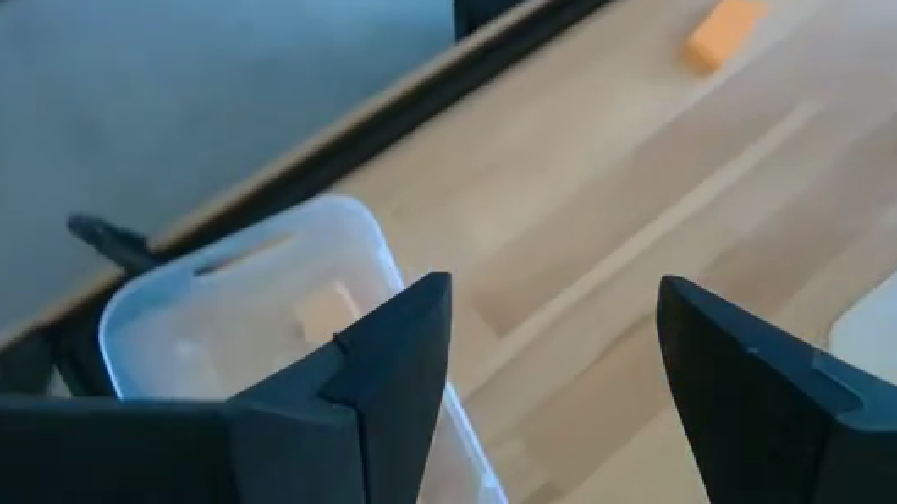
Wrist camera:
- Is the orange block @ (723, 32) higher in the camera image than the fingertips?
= yes
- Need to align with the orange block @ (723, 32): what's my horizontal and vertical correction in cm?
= 15.9 right, then 3.6 up
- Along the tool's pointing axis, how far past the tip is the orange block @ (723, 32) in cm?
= 34.0
